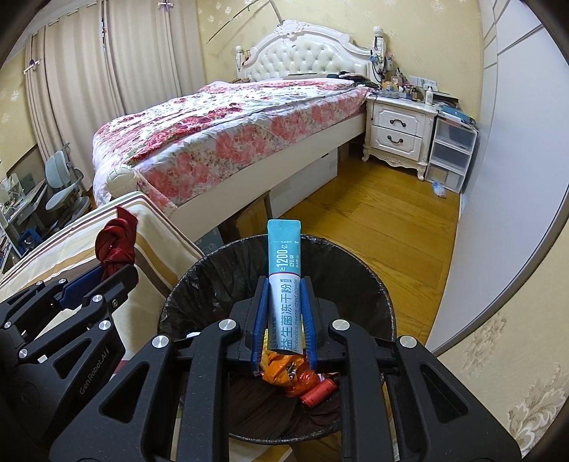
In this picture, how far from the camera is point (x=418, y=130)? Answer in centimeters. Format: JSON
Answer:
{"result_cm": 122.1}
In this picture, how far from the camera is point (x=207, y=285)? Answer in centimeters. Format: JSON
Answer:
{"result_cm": 28.6}
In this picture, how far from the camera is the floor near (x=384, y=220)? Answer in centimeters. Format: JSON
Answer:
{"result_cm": 114.4}
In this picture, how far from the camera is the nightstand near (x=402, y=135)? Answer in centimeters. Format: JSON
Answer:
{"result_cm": 132.2}
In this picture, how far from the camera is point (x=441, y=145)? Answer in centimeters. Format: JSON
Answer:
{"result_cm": 119.5}
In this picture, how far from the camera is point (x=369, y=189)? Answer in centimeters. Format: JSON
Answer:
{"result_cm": 137.7}
